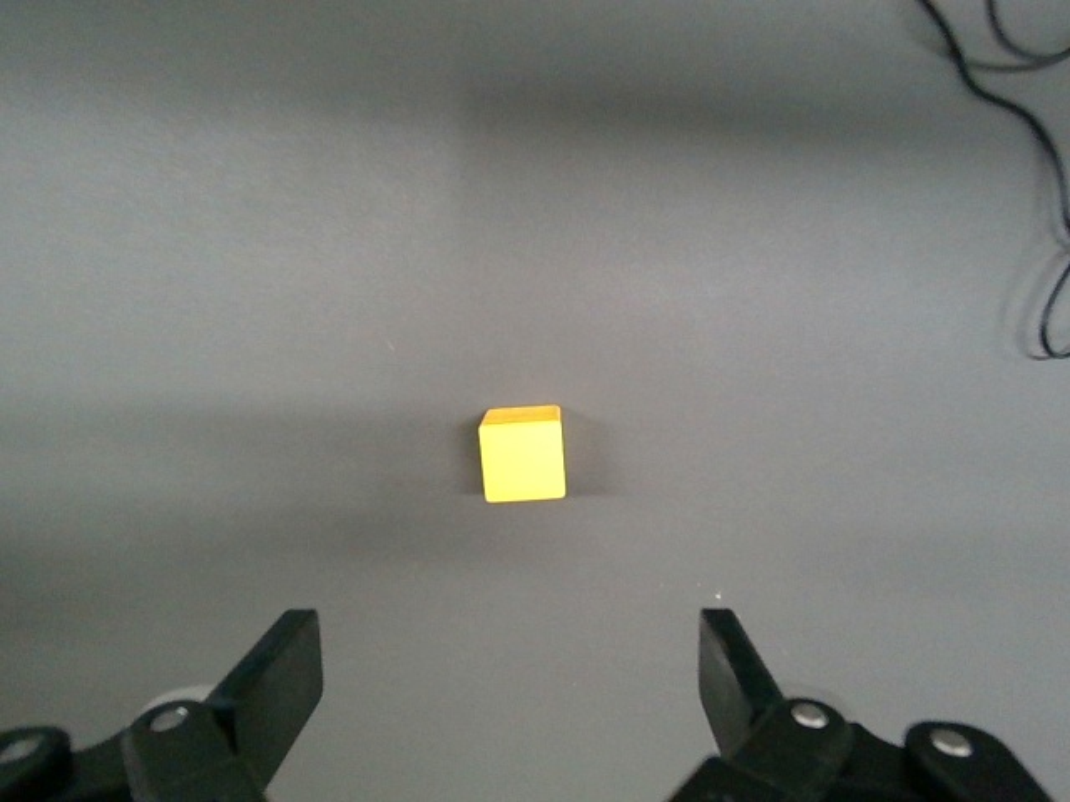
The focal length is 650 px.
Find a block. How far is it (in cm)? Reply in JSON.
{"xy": [522, 441], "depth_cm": 39.3}
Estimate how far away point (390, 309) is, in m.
0.43
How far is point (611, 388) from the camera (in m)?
0.44
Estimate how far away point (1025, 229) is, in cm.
41.3
